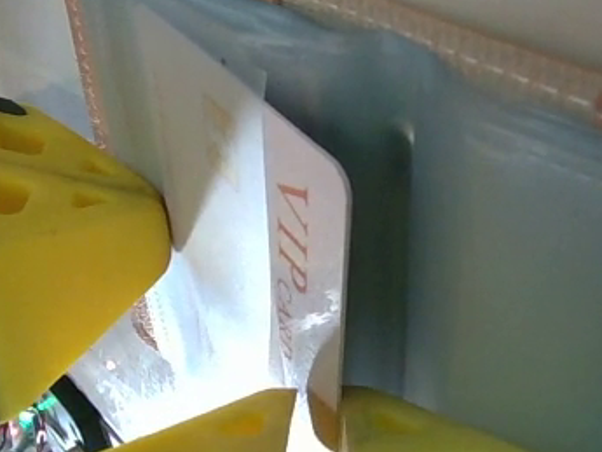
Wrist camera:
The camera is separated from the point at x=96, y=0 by 4.7 in.
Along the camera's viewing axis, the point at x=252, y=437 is 3.1 in out.
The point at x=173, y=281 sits 5.8 in from the camera.
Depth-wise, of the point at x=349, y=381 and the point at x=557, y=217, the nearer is the point at x=557, y=217.
